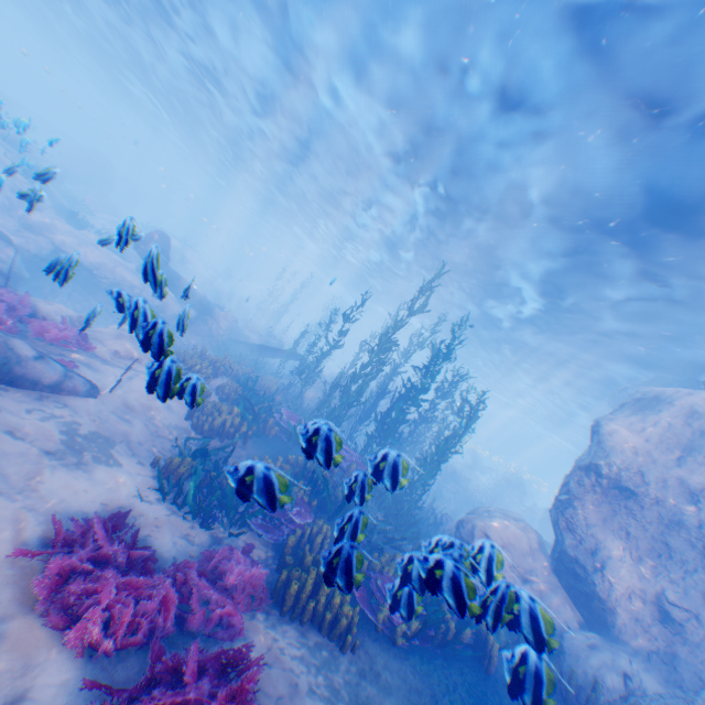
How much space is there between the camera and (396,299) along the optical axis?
131 ft

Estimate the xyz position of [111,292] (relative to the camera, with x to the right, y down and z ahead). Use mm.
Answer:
(-3129, -780, 4582)

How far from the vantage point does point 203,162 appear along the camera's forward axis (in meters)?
43.5

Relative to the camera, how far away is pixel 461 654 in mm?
6586

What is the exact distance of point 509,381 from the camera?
38.7 m

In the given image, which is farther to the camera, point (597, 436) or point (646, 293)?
point (646, 293)

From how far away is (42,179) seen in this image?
7.26 meters

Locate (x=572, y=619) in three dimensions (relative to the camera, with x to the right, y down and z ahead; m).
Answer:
(5.27, 6.41, 8.46)

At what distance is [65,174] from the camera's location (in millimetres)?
28375

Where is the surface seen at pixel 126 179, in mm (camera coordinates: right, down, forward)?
(-33293, -25517, 51844)

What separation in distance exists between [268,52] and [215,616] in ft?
65.2

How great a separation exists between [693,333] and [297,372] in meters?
16.2

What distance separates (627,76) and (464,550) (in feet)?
33.6

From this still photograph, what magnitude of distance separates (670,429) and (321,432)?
12.3m

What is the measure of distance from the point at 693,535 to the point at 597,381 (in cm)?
1592

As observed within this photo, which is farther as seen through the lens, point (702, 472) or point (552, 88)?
point (702, 472)

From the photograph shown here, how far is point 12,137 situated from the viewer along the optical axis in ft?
69.2

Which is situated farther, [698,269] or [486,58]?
[698,269]

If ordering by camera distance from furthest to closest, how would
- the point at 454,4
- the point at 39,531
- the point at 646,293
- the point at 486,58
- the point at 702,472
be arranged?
1. the point at 646,293
2. the point at 702,472
3. the point at 486,58
4. the point at 454,4
5. the point at 39,531

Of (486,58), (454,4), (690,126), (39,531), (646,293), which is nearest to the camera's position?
(39,531)

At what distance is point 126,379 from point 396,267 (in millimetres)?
23946

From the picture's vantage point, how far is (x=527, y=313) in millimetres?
21125

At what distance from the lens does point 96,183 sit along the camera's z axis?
121 feet
